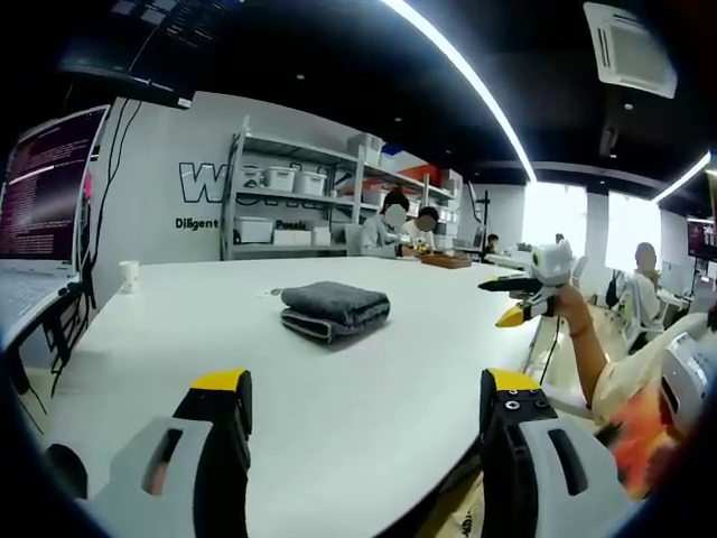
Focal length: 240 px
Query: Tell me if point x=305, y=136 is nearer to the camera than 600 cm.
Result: Yes
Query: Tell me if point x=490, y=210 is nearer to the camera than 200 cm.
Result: No
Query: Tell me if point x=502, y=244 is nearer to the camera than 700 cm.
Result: Yes
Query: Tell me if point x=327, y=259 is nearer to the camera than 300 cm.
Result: Yes
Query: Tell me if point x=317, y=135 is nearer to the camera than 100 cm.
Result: No
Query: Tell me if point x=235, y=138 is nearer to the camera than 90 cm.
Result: No
